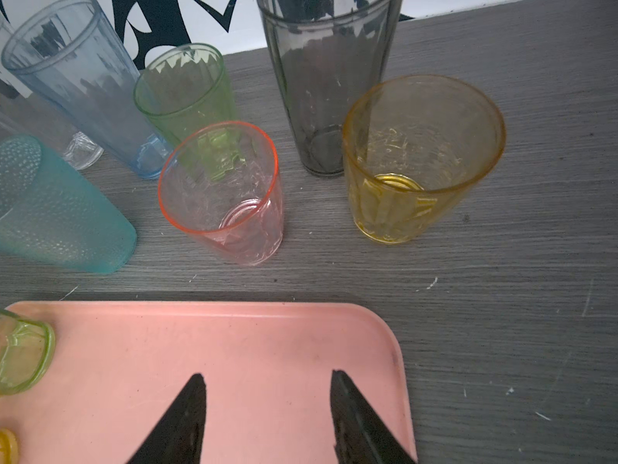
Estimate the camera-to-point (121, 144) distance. 22.9 cm
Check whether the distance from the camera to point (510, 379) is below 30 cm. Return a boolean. True
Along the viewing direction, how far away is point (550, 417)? 18.0 cm
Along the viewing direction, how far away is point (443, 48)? 32.2 cm
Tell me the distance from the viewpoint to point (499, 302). 20.8 cm
